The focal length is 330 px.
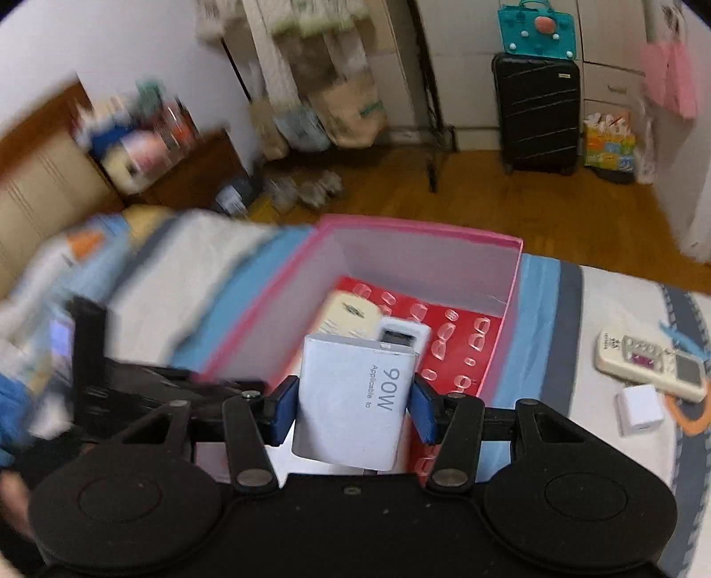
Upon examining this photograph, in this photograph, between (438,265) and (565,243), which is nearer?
(438,265)

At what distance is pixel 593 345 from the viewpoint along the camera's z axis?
0.840 ft

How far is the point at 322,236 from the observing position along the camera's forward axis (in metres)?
0.35

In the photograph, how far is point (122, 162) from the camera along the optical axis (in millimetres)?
868

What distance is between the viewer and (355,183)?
4.849 ft

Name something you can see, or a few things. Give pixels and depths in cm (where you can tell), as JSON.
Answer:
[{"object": "black suitcase", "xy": [536, 111], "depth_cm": 100.0}, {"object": "small white plug adapter", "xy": [640, 409]}, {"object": "pink box", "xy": [507, 311]}]

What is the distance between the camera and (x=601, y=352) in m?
0.24

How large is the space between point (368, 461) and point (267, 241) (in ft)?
1.60

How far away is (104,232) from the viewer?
721 millimetres

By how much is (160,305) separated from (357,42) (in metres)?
1.45

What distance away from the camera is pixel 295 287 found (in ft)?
1.11

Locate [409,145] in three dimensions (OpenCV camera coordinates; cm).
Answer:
(31.8, -87.8, 160.5)

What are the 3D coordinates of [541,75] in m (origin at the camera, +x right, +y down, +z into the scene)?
(0.734, -0.896, 0.867)

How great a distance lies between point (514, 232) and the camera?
3.329 feet

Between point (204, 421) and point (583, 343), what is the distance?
1.063 feet

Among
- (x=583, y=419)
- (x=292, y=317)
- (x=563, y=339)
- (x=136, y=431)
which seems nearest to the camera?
(x=136, y=431)

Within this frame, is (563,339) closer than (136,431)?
No

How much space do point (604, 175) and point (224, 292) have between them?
1.57 m
